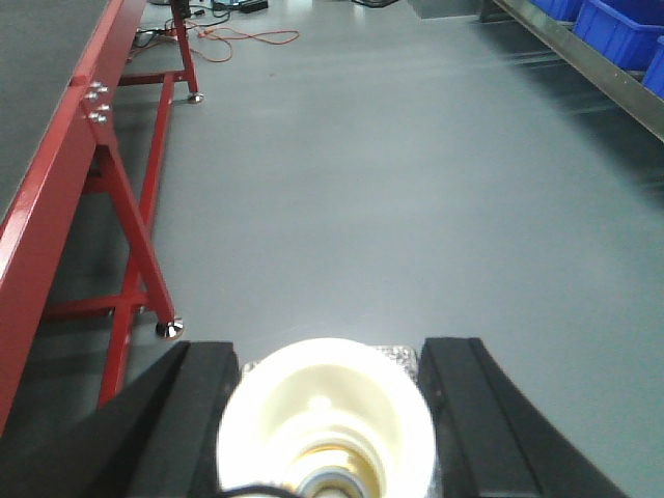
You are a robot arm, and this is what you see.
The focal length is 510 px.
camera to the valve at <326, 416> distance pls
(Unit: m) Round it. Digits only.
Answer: 0.20
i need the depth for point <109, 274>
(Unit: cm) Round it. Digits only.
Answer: 166
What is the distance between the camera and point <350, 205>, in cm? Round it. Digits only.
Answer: 187
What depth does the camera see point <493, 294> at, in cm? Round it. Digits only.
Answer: 157
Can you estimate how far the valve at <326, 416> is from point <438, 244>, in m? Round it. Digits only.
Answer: 1.58
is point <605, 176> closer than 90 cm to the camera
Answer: No.
